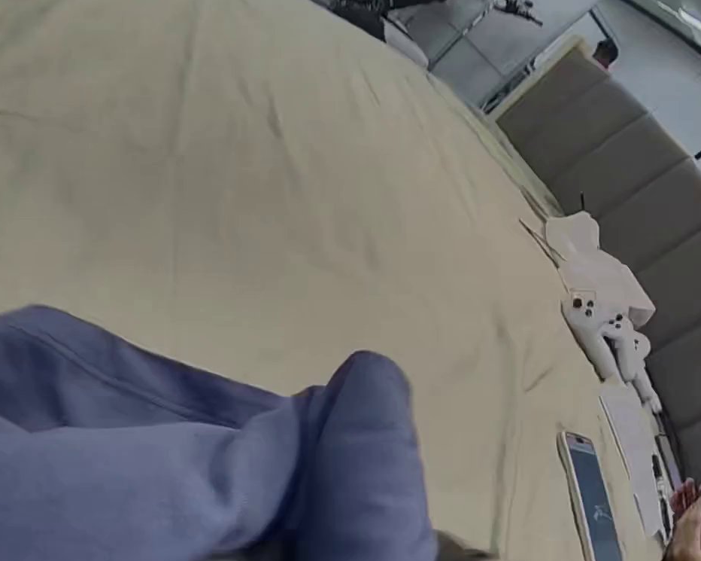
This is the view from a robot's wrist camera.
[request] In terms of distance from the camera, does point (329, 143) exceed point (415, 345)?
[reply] yep
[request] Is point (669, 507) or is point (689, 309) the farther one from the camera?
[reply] point (689, 309)
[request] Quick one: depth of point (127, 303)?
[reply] 16.2 centimeters
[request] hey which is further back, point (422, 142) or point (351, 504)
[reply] point (422, 142)
